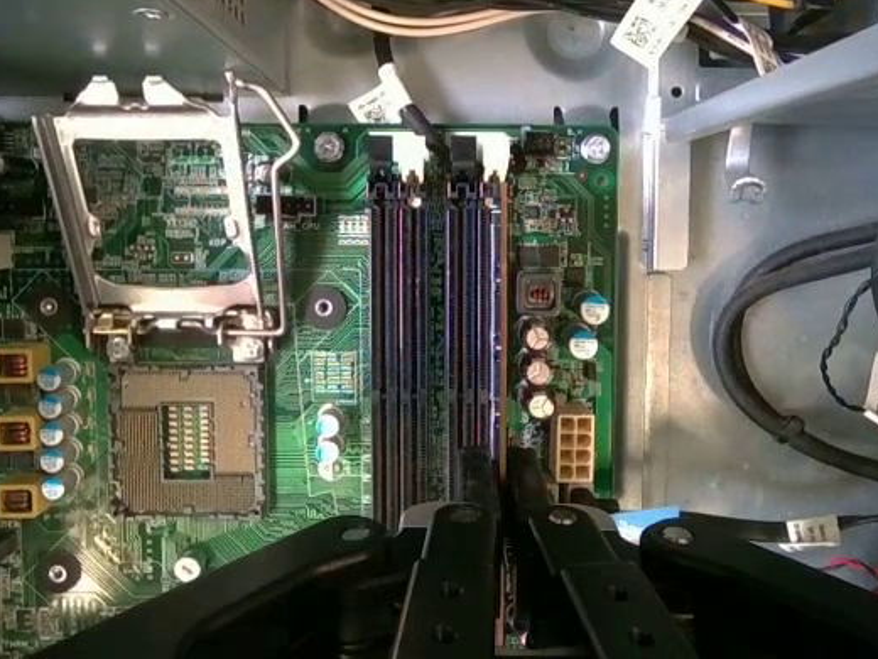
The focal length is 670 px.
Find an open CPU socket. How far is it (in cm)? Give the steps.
Location: (181, 440)
Edge pixels: (113, 441), (260, 441)
Span in pixels = 260 - 113 = 147 px
Real span: about 4.0 cm
Depth = focal length * real span / span in pixels = 670 * 4.0 / 147 = 18.2 cm
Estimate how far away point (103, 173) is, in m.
0.18
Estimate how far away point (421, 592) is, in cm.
8.7
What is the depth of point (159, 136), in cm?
15.5
